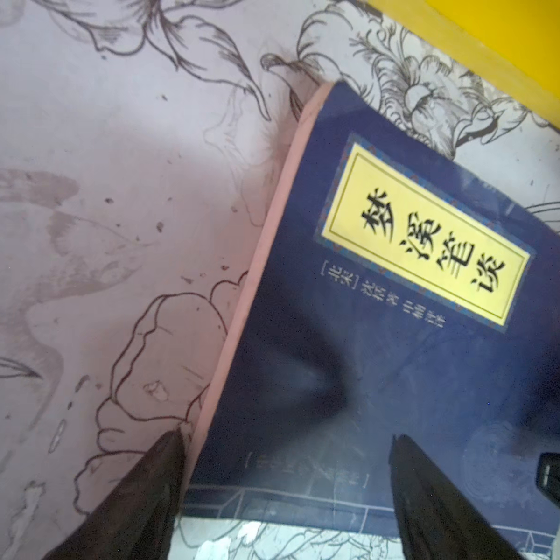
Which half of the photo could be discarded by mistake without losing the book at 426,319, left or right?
Left.

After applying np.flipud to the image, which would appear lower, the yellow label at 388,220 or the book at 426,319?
The yellow label.

